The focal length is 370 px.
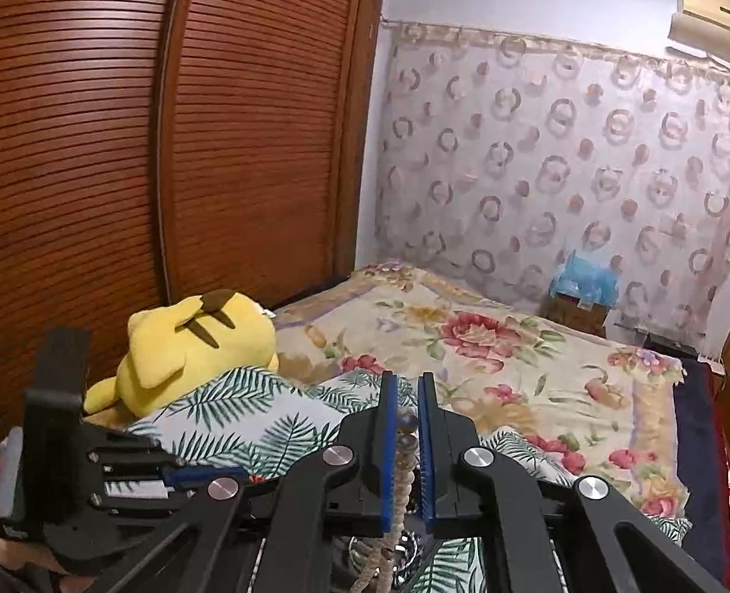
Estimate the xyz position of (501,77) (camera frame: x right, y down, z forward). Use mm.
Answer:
(727, -1228, 1685)

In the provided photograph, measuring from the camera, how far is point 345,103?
124.0cm

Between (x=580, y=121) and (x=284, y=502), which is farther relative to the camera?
(x=580, y=121)

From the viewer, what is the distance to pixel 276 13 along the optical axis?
2.766 feet

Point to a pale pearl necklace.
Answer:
(404,482)

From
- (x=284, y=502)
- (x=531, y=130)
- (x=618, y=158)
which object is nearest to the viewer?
(x=284, y=502)

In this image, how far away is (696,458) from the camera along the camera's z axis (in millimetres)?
609

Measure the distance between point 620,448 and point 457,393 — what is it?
0.47 m

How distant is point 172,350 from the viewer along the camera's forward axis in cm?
65.7

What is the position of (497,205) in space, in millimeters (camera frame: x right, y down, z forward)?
(747, -523, 1959)

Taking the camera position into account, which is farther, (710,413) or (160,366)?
(710,413)

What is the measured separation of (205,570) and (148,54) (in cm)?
100.9

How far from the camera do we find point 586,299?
5.449 feet

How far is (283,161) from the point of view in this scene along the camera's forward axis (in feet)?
3.69

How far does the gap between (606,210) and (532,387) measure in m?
1.27

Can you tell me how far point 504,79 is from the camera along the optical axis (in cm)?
168.2

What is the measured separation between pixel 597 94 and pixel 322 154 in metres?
1.47

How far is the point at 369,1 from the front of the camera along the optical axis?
1726 mm
